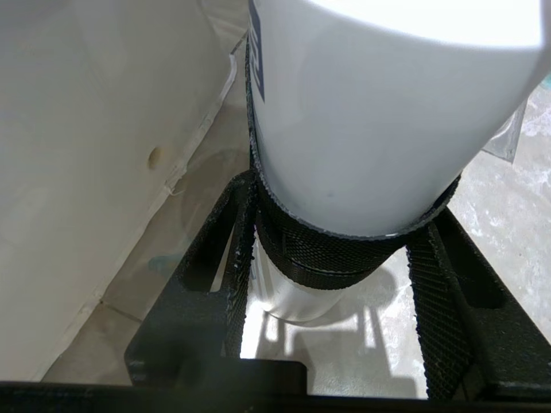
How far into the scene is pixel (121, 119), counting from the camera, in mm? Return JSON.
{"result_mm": 216}
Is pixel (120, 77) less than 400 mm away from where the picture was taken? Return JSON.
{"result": true}
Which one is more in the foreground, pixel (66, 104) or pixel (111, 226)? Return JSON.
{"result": "pixel (66, 104)"}
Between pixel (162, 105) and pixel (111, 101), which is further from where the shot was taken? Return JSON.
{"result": "pixel (162, 105)"}
